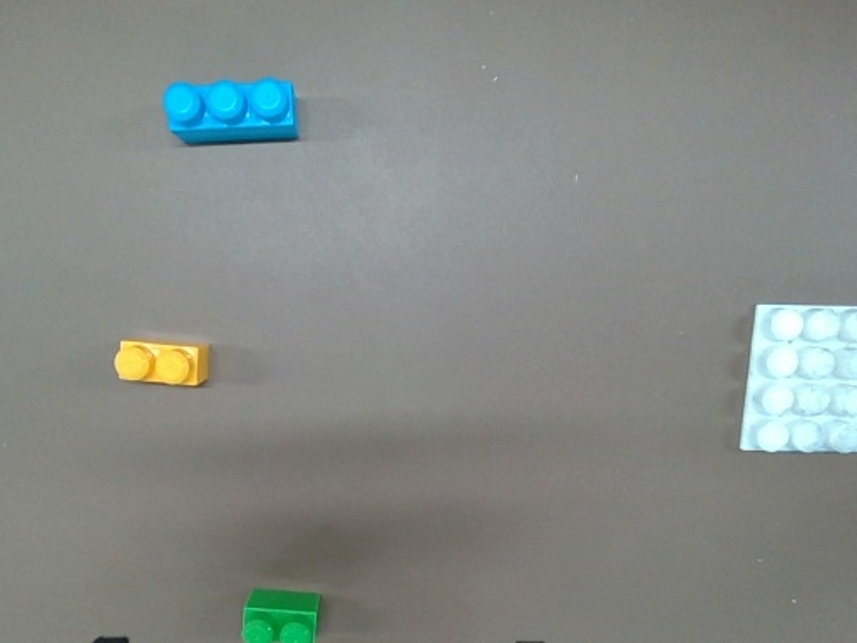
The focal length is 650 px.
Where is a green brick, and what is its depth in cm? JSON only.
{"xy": [283, 618], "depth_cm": 55.8}
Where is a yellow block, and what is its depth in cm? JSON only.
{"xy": [163, 362], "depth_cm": 50.7}
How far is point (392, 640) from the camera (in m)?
0.59
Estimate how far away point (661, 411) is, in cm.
56.1
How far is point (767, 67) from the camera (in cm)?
51.4
